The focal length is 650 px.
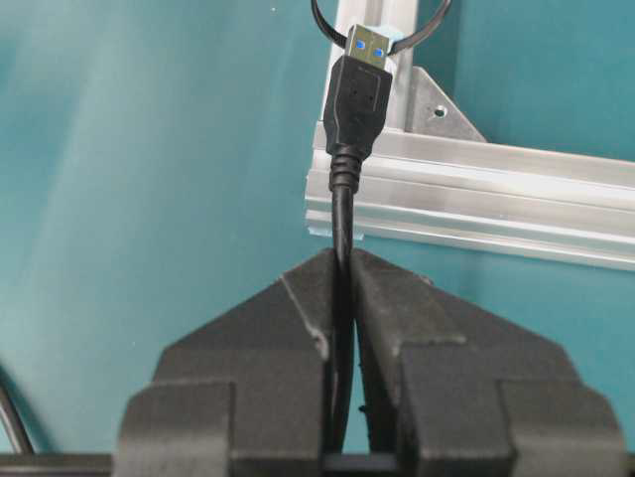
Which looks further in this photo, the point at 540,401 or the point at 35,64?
the point at 35,64

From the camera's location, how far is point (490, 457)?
0.213 feet

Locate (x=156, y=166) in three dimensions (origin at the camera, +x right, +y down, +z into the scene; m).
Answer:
(-0.062, -0.032, 0.255)

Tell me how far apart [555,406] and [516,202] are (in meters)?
0.155

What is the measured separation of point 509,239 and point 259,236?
9.2 cm

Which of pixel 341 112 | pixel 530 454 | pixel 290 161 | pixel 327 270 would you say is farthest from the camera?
pixel 290 161

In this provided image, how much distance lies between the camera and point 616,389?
223 mm

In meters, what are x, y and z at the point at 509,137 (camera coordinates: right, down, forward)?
(0.078, -0.044, 0.256)

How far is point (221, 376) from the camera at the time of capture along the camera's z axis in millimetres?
76

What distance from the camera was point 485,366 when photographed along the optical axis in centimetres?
7.8

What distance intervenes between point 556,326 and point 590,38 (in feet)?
0.414

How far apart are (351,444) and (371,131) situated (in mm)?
112

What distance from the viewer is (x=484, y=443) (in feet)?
0.217

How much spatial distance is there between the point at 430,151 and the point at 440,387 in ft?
0.520

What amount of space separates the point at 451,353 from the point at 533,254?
167 millimetres

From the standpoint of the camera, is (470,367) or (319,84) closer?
(470,367)

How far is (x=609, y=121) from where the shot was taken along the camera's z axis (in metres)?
0.258

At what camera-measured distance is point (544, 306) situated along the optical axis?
0.766 feet

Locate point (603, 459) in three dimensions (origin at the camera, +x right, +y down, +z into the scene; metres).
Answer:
(0.030, 0.022, 0.066)

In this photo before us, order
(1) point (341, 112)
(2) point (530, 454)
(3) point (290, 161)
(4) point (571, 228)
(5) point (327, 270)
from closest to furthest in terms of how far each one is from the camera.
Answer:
(2) point (530, 454) → (5) point (327, 270) → (1) point (341, 112) → (4) point (571, 228) → (3) point (290, 161)

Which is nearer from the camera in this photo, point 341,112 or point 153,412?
point 153,412

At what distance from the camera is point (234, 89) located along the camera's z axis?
0.265 m

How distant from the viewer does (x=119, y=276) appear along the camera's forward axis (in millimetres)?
241
